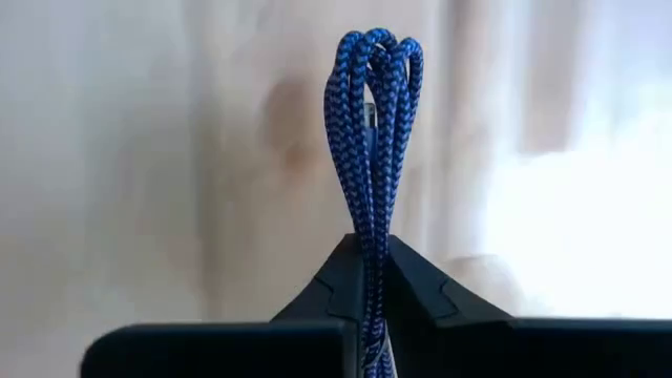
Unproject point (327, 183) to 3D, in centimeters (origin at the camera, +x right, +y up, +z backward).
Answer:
(-0.6, 0.2, -12.6)

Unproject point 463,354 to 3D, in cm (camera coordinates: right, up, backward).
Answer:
(1.6, -2.2, -4.6)

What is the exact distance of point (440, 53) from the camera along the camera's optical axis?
0.138 meters

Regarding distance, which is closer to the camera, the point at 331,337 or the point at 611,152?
the point at 331,337

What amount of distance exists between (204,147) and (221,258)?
3.8 cm

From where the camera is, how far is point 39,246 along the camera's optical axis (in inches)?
3.81

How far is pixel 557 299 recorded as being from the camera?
0.180 meters

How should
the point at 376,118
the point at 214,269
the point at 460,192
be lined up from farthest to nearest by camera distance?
the point at 460,192 > the point at 214,269 > the point at 376,118

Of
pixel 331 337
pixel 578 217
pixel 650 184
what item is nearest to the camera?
pixel 331 337

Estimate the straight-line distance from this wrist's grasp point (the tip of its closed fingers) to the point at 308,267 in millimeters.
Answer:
31

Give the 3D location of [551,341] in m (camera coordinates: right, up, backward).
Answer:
(0.022, -0.016, -0.035)

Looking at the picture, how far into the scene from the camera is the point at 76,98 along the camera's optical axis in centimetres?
9.6

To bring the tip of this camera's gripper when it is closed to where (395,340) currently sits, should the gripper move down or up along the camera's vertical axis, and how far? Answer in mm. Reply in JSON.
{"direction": "down", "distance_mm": 17}

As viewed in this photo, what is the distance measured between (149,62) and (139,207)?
0.145ft

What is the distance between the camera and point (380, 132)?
0.088m

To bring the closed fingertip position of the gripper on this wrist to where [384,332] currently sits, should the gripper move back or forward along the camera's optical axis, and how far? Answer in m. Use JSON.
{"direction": "back", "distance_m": 0.019}

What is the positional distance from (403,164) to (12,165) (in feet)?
0.406

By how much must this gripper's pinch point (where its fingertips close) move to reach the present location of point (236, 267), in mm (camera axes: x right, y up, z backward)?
(-47, -8, -9)

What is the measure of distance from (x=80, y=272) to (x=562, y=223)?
206 millimetres

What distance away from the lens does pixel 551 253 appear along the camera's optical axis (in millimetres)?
175

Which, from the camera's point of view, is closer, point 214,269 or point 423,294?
point 423,294

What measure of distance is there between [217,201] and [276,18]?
0.064 meters

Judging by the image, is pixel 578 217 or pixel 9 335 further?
pixel 578 217

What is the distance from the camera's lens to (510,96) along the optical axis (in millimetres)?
153

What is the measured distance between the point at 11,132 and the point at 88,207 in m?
0.027

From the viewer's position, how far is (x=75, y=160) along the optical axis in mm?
98

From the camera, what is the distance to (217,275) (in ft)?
0.380
